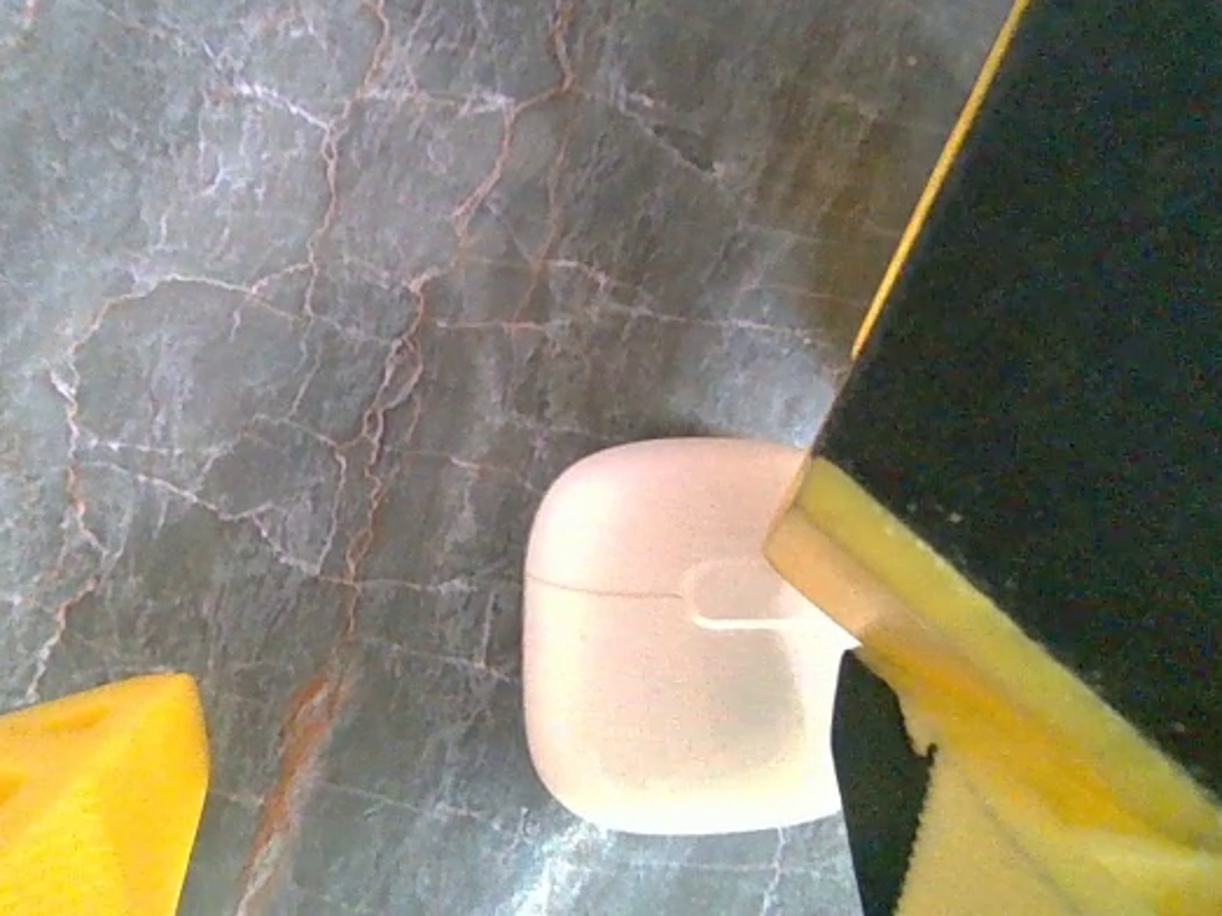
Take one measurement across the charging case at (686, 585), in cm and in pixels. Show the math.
Real size ≈ 4.5 cm
Edge pixels: (686, 440), (686, 835)
Size in the image = 835 - 440 = 395 px
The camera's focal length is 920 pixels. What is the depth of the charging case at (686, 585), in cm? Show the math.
Distance = focal length * real size / size in the image = 920 * 4.5 / 395 = 10.5 cm
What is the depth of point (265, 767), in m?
0.113
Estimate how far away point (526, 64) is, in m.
0.119
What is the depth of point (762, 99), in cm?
12.5
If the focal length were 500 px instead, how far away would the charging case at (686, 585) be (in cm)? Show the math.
Distance = focal length * real size / size in the image = 500 * 4.5 / 395 = 5.7 cm
